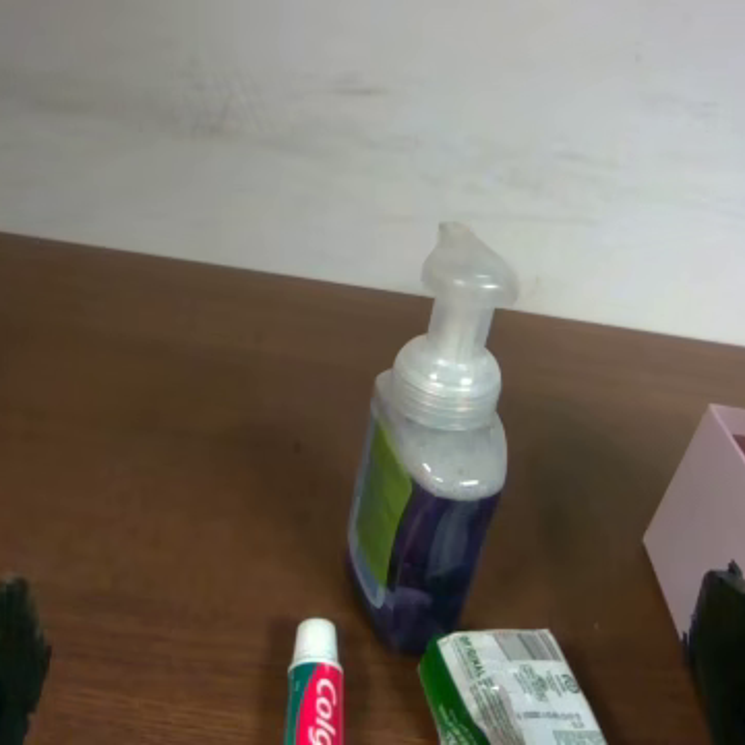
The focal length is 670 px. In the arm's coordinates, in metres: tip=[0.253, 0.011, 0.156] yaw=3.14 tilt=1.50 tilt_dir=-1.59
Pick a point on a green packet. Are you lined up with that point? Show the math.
Green packet: pixel (505, 700)
Spot straight below the gripper: below the picture
Offset right in the picture ≈ 0.069 m
Offset up in the picture ≈ 0.081 m
Picture right, in the arm's axes = (cos(yaw), sin(yaw)) = (cos(3.14), sin(3.14)) = (-1.000, 0.002)
Picture up, in the arm's axes = (-sin(yaw), cos(yaw)) = (-0.002, -1.000)
Move = offset right × picture right + offset up × picture up = 0.069 × (-1.000, 0.002) + 0.081 × (-0.002, -1.000) = (-0.069, -0.081) m
Target = tip + move = (0.253, 0.011) + (-0.069, -0.081) = (0.184, -0.070) m
Distance to move = √((-0.069)² + (-0.081)²) = 0.106 m
Lined up (within 0.02 m)? 0.106 ≥ 0.02, so no
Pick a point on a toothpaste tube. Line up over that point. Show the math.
Toothpaste tube: pixel (313, 671)
Spot straight below the gripper: below the picture
Offset right in the picture ≈ 0.001 m
Offset up in the picture ≈ 0.095 m
Picture right, in the arm's axes = (cos(yaw), sin(yaw)) = (cos(3.14), sin(3.14)) = (-1.000, 0.002)
Picture up, in the arm's axes = (-sin(yaw), cos(yaw)) = (-0.002, -1.000)
Move = offset right × picture right + offset up × picture up = 0.001 × (-1.000, 0.002) + 0.095 × (-0.002, -1.000) = (-0.001, -0.095) m
Target = tip + move = (0.253, 0.011) + (-0.001, -0.095) = (0.252, -0.084) m
Distance to move = √((-0.001)² + (-0.095)²) = 0.095 m
Lined up before moving (within 0.02 m)? 0.095 ≥ 0.02, so no
